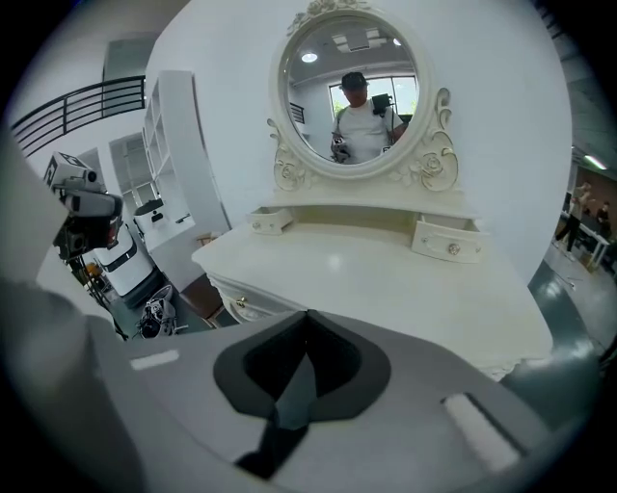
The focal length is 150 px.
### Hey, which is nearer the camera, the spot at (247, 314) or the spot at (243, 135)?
The spot at (247, 314)

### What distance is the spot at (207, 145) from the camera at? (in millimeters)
Approximately 771 millimetres

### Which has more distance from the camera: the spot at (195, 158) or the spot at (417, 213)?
The spot at (195, 158)

